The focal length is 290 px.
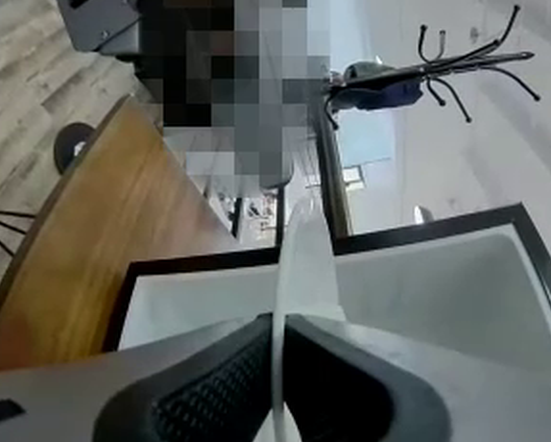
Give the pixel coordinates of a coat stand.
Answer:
(429,81)

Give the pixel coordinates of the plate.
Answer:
(304, 254)

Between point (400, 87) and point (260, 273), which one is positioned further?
point (400, 87)

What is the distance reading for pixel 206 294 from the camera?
324 mm

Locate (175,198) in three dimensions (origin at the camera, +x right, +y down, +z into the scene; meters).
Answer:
(-0.189, -0.038, 0.531)

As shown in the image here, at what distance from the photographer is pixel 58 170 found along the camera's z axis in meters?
1.013

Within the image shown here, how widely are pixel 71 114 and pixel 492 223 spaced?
4.816 ft

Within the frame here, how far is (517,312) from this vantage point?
0.787 feet

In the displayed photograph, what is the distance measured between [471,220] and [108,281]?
432 millimetres

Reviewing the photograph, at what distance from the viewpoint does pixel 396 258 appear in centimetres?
28.0

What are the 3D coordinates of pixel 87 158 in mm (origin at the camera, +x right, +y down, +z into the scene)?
(-242, -72, 326)

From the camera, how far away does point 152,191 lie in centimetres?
46.1

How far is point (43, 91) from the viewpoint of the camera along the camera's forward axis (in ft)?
2.992

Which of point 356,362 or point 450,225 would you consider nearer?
point 356,362

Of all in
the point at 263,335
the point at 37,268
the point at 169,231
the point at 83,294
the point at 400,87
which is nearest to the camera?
the point at 263,335

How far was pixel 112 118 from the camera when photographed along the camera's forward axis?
1.231 ft

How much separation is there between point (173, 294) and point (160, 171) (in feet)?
0.807

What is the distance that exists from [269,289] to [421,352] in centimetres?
24.3

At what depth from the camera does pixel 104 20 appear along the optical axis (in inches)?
4.34
